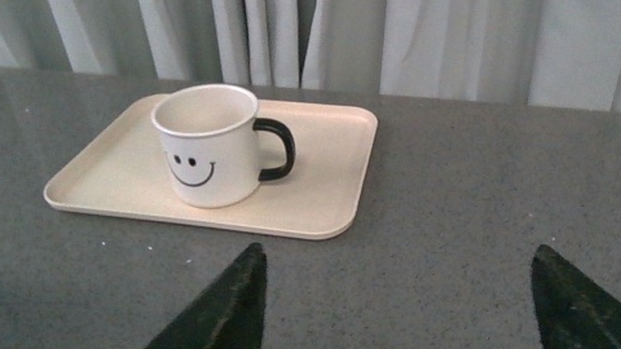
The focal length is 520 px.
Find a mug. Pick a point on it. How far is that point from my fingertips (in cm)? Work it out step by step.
Where the fingertips would meet: at (398, 260), depth ≈ 10.0 cm
Mug: at (197, 150), depth ≈ 43.7 cm
Ahead = object depth − fingertip depth = 43.7 − 10.0 = 33.7 cm
Right of the fingertips ≈ -14.4 cm
Down from the fingertips ≈ -1.7 cm
Total distance = √(ahead² + right² + down²) = √(33.7² + (-14.4)² + (-1.7)²) = 36.7 cm
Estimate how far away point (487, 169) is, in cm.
54.1
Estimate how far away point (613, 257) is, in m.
0.432
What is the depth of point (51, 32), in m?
0.747
